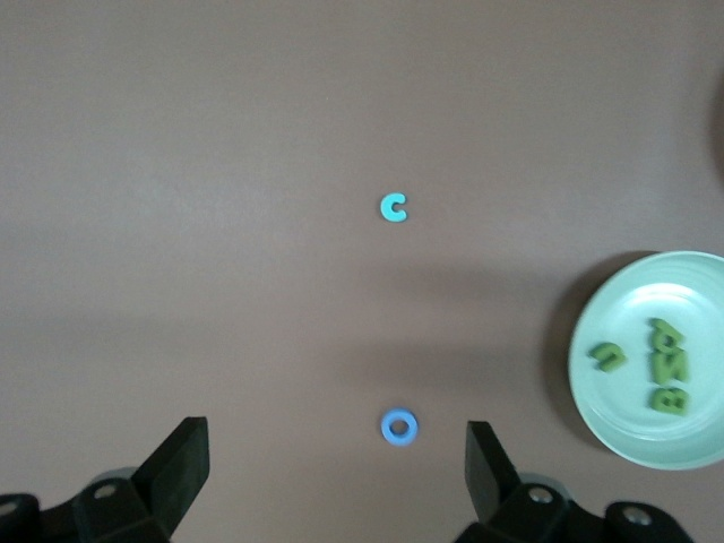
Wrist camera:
Should the arm shift up or down, in the image from its camera, to be aimed at the green plate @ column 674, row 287?
A: down
B: up
Answer: B
Lateral offset direction of the green plate relative to the TCP: left or right?
A: right
B: left
Answer: A
How far to go forward till I'm level with the green plate?
A: 20 inches
B: 43 inches
C: 10 inches
D: 90 inches
Answer: C
